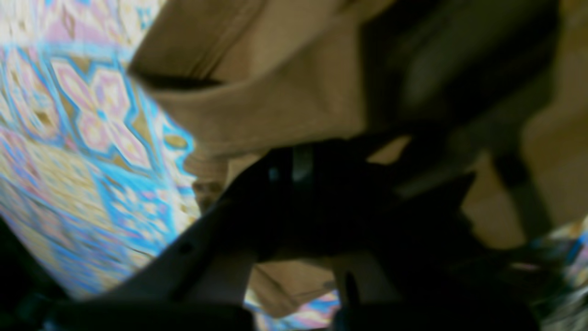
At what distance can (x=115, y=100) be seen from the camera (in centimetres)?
12.6

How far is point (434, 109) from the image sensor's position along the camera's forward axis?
0.072 m

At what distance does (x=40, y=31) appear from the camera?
0.122 m

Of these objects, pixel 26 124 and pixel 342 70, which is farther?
pixel 26 124

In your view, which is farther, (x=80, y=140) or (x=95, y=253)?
(x=95, y=253)

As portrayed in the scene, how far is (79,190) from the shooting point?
0.645 feet

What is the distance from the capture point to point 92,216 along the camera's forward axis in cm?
21.3

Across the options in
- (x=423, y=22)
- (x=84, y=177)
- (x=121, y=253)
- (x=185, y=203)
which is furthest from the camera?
(x=121, y=253)

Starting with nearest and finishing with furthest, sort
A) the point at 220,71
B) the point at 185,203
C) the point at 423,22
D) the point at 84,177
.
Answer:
the point at 423,22, the point at 220,71, the point at 185,203, the point at 84,177

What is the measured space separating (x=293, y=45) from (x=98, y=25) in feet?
0.305

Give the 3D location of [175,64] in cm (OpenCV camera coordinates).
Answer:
(-4.5, -3.7, 9.0)

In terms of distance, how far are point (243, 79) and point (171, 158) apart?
0.231ft

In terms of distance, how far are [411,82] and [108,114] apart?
14.9 centimetres

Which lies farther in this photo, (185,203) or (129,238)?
(129,238)

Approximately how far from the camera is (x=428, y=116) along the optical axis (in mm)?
73

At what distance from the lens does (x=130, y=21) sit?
0.099 metres

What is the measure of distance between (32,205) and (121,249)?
0.120 meters

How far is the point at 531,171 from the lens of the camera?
0.070m

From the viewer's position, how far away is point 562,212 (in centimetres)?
7.5

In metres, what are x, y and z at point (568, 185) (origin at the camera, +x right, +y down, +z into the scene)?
(0.078, 0.005, 0.071)

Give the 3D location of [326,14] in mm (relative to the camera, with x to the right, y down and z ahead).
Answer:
(8, -42, 68)

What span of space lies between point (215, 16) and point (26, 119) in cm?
18.8

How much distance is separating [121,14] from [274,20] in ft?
0.230
